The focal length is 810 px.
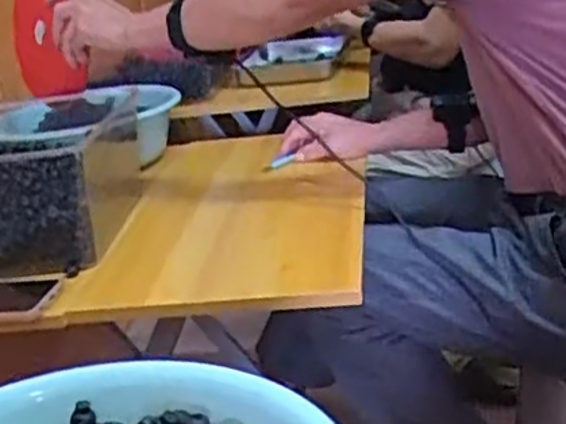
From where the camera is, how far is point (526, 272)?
2.935 feet

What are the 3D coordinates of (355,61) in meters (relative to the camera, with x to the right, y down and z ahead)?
(0.148, -0.306, 1.646)

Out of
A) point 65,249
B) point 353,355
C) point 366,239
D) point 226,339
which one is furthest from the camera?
point 226,339

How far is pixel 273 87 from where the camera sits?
61.11 inches

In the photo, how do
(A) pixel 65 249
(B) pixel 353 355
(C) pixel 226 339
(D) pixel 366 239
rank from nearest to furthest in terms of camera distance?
1. (A) pixel 65 249
2. (D) pixel 366 239
3. (B) pixel 353 355
4. (C) pixel 226 339

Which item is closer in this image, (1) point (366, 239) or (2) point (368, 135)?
(1) point (366, 239)

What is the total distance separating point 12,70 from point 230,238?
469 mm

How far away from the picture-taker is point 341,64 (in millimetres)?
1677

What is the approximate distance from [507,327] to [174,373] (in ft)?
1.74

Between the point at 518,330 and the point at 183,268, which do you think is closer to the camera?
the point at 518,330

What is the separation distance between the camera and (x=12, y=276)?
90.2cm

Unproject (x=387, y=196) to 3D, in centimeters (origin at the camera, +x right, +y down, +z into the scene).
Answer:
(14.3, -2.1, 111.9)

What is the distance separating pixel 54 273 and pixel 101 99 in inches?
15.77

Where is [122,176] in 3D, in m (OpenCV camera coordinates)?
(-0.234, -0.052, 1.192)

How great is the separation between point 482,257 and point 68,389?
552 mm

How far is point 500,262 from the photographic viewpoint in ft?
2.99

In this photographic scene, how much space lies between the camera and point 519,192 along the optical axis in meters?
1.00

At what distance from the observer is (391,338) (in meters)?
1.04

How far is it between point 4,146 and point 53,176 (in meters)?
0.12

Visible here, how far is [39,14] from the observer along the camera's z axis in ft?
3.57

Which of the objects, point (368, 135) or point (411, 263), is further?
point (368, 135)

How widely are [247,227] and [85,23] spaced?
0.33 meters

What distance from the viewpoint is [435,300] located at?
3.108 feet
